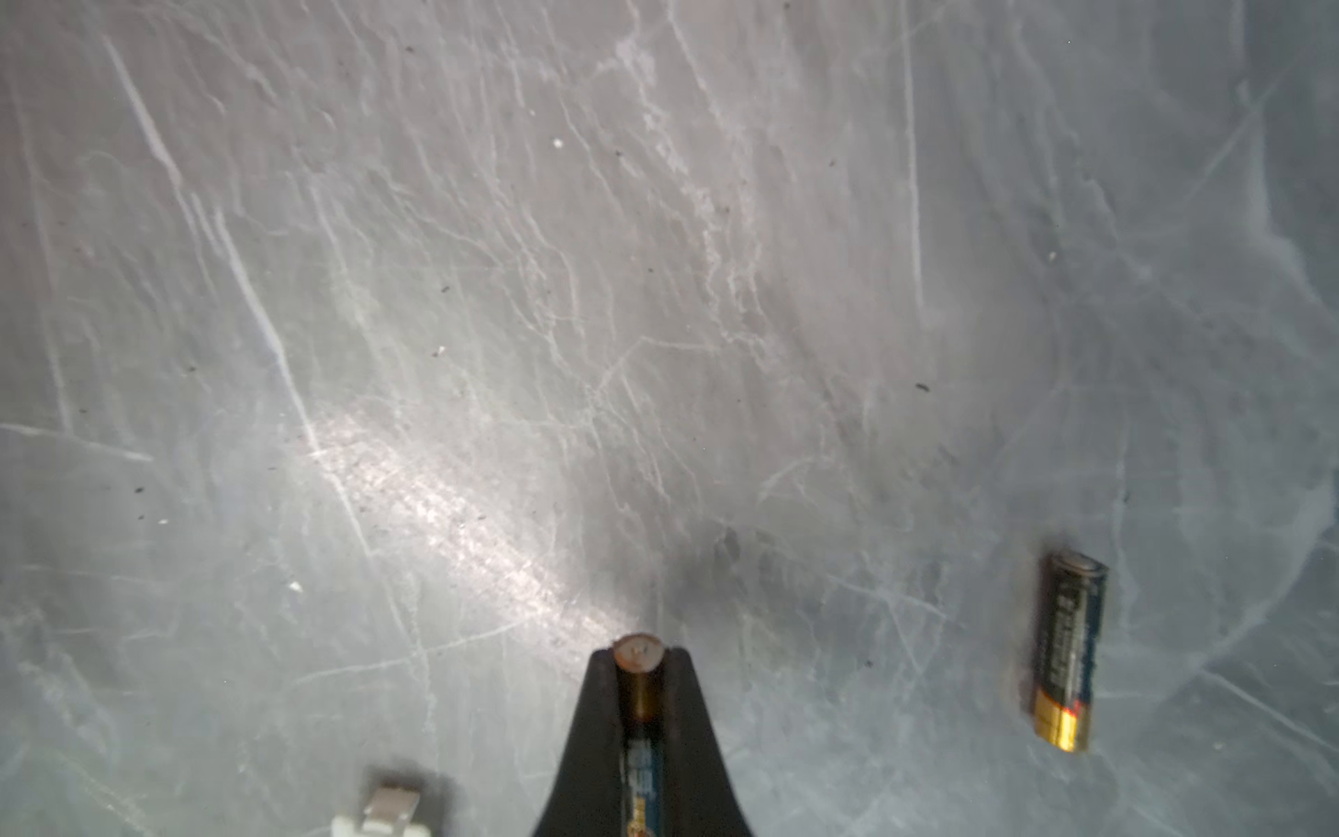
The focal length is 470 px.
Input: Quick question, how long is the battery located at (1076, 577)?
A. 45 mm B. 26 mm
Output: A. 45 mm
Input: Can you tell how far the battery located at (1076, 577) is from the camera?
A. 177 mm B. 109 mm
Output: B. 109 mm
